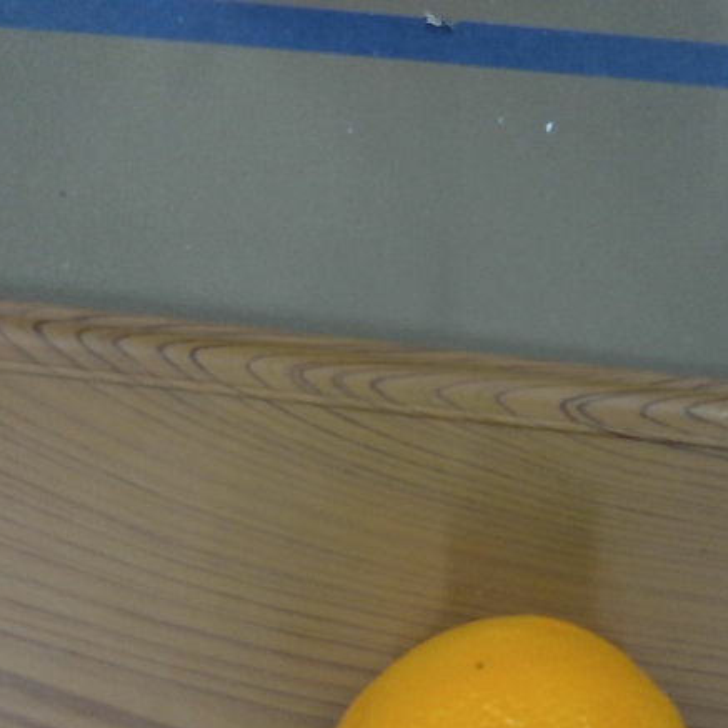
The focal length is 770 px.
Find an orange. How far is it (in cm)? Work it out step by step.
Location: (510, 707)
Opposite edges: (350, 707), (673, 707)
Size in pixels = 673 - 350 = 323 px
Physical size ≈ 6.1 cm
Depth = focal length × physical size / size in pixels = 770 × 6.1 / 323 = 14.5 cm
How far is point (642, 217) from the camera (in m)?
0.184
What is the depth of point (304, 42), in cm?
18.0
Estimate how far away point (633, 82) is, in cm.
18.2
